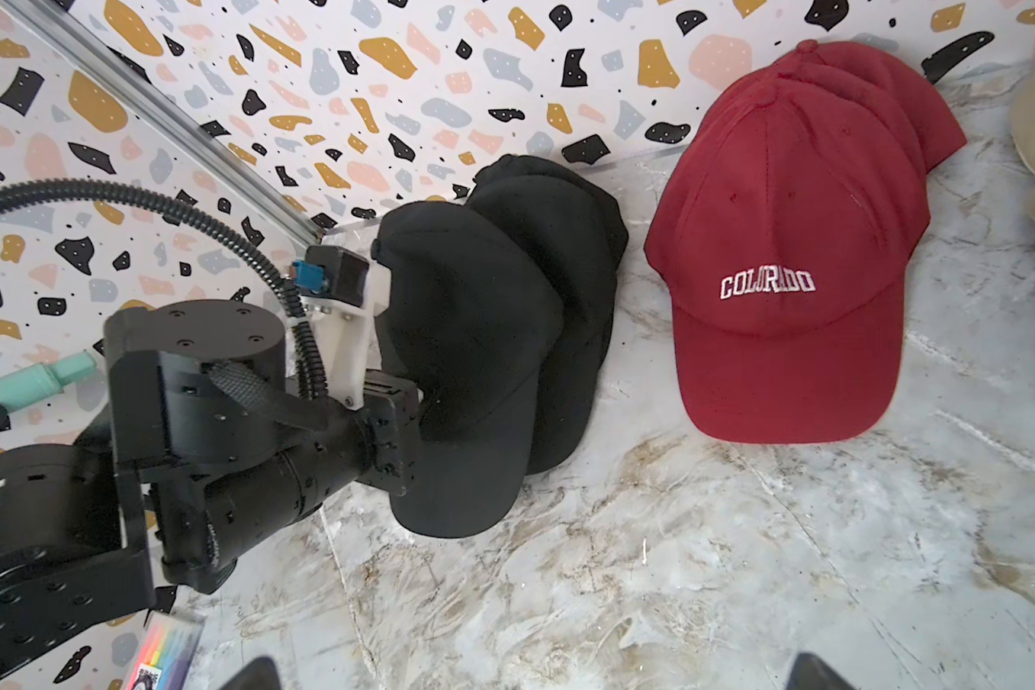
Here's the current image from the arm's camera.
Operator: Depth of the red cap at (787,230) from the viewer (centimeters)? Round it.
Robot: around 36 cm
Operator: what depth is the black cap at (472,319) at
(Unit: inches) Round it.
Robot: around 16 in
